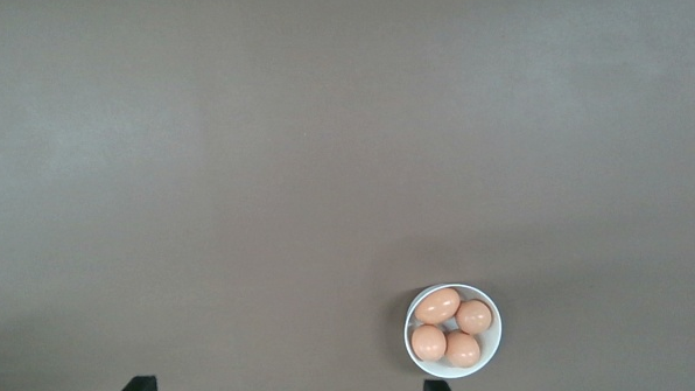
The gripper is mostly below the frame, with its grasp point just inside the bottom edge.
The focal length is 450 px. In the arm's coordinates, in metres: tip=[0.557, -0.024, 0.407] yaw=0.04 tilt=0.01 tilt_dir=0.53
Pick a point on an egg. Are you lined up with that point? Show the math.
Egg: pixel (440, 305)
Going straight down, the gripper lands at: (309, 236)
Gap right in the picture ≈ 0.156 m
Gap up in the picture ≈ -0.081 m
Picture right, in the arm's axes = (cos(yaw), sin(yaw)) = (cos(0.04), sin(0.04)) = (0.999, 0.040)
Picture up, in the arm's axes = (-sin(yaw), cos(yaw)) = (-0.040, 0.999)
Move = gap right * picture right + gap up * picture up = 0.156 * (0.999, 0.040) + (-0.081) * (-0.040, 0.999) = (0.159, -0.075) m
Target = tip + move = (0.557, -0.024) + (0.159, -0.075) = (0.716, -0.099) m
Distance to move = sqrt(0.159^2 + (-0.075)^2) = 0.176 m
Lined up (within 0.02 m)? 0.176 >= 0.02, so no
